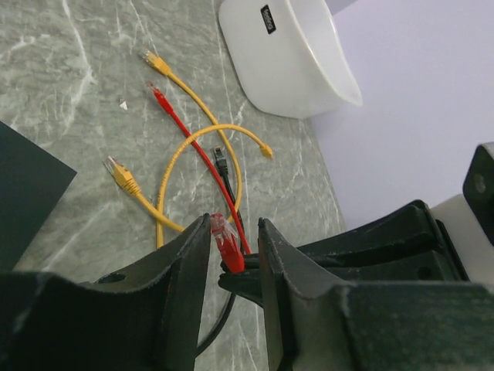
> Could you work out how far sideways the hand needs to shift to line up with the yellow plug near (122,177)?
About 10.8 cm left.
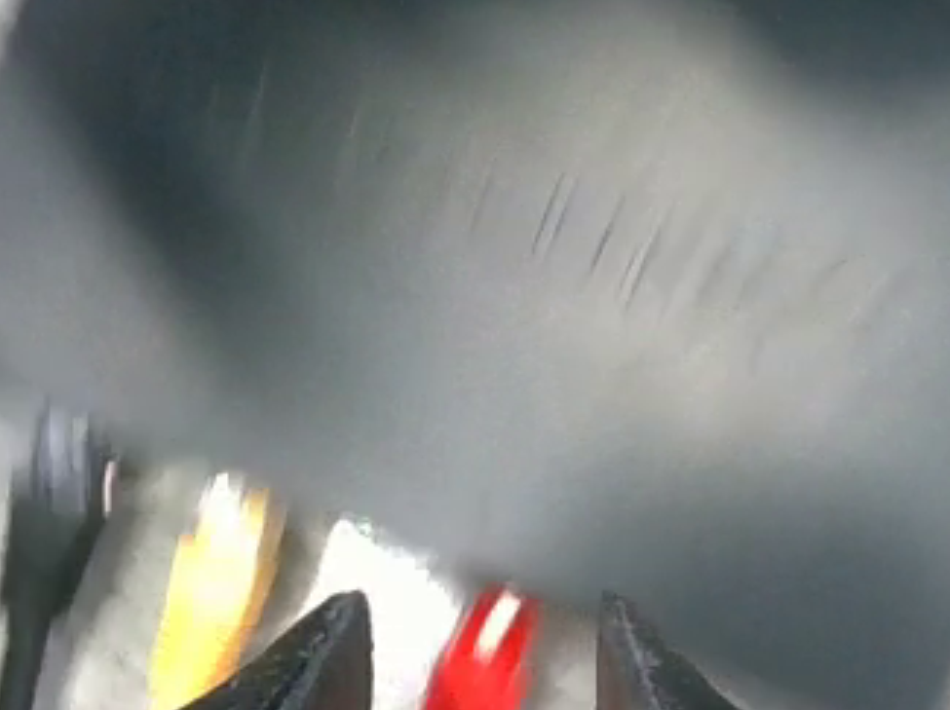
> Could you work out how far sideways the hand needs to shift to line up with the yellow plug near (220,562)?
About 4.0 cm left.
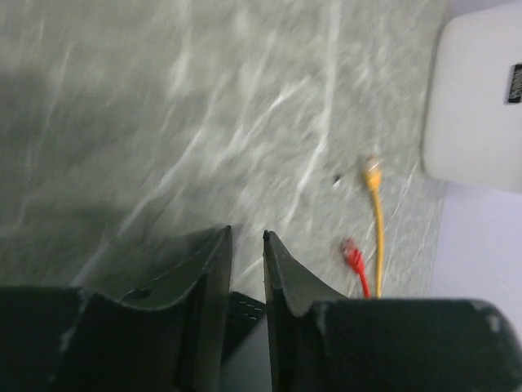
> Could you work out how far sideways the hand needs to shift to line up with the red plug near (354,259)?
About 8.9 cm right.
